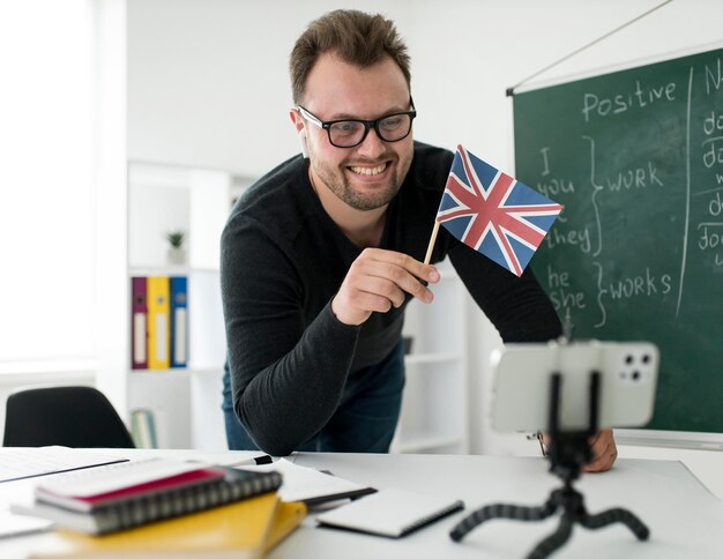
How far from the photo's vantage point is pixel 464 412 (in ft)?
12.8

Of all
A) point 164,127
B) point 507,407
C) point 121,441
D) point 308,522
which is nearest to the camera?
point 507,407

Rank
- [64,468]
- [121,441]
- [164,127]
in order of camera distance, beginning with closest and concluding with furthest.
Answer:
[64,468]
[121,441]
[164,127]

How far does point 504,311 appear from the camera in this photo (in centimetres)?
170

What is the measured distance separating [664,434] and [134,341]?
2014mm

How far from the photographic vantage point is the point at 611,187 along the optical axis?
8.39 feet

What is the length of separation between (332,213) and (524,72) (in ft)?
7.97

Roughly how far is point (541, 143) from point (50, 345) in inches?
93.7

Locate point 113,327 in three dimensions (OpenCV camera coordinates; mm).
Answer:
(-1028, 199, 3141)

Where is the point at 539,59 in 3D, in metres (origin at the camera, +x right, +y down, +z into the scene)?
(0.87, -1.08, 3.70)

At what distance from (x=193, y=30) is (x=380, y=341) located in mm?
2436

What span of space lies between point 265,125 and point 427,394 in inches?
65.7

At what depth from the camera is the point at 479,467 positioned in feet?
4.30

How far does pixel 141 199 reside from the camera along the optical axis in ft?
11.7

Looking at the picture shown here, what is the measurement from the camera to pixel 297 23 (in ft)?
13.4

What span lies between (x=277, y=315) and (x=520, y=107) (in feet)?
5.27

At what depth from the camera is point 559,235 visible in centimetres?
268

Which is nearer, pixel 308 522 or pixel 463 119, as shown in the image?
pixel 308 522

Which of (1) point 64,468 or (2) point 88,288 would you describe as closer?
(1) point 64,468

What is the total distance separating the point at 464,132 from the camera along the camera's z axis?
4086 mm

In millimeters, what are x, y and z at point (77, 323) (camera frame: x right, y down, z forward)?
(-1343, 211, 3584)

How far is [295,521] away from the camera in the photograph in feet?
3.05

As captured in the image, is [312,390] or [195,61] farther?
[195,61]
